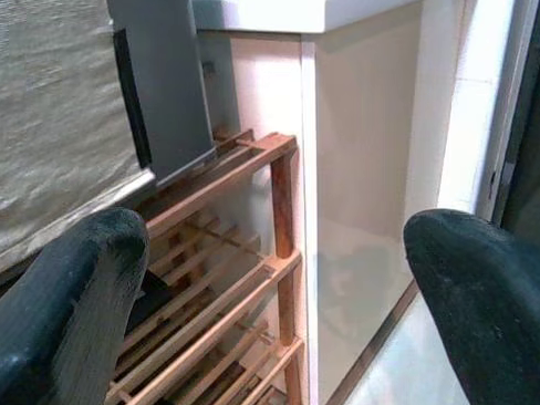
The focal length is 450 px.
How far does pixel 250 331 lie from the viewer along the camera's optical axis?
744 millimetres

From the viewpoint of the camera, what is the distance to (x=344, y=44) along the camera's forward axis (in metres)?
0.521

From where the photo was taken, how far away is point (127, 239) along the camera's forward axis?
8.8cm

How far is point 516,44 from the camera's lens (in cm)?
87.4

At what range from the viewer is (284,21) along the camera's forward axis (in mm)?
467

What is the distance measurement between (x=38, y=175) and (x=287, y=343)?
21.21 inches

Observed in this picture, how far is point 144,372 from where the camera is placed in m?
0.483

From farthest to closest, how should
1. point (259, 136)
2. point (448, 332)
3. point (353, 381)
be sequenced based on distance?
point (353, 381), point (259, 136), point (448, 332)

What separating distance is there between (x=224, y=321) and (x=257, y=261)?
0.156 metres

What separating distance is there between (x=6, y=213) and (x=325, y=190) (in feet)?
1.299

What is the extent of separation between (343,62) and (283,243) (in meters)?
0.255

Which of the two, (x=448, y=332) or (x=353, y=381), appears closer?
(x=448, y=332)

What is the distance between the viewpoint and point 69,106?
312 millimetres

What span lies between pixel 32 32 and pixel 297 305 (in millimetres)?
554

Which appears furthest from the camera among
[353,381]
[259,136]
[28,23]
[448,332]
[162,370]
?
[353,381]

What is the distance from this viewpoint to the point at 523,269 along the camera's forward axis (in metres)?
0.070

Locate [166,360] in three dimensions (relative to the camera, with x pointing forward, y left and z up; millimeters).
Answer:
(505, 116, -176)

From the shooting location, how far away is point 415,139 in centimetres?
82.2

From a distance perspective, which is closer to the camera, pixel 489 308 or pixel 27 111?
pixel 489 308

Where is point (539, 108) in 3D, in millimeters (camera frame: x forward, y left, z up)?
(950, -553, 193)

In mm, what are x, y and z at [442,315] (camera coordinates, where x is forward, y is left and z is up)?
(90, -33, -22)

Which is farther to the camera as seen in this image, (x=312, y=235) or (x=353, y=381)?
(x=353, y=381)

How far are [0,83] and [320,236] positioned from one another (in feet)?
1.473
